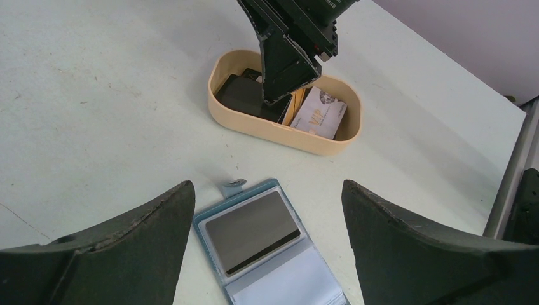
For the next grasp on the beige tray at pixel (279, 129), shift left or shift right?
Right.
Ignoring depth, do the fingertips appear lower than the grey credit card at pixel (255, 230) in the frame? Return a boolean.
False.
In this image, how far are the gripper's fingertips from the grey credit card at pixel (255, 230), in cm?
Around 14.3 cm.
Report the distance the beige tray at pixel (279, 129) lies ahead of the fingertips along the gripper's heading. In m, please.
Around 0.134 m.
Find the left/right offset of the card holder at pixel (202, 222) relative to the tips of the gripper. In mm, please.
67 mm to the left.
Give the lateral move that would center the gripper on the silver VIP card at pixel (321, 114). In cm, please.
6.7 cm to the right.
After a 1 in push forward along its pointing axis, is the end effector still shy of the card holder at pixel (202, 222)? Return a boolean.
True
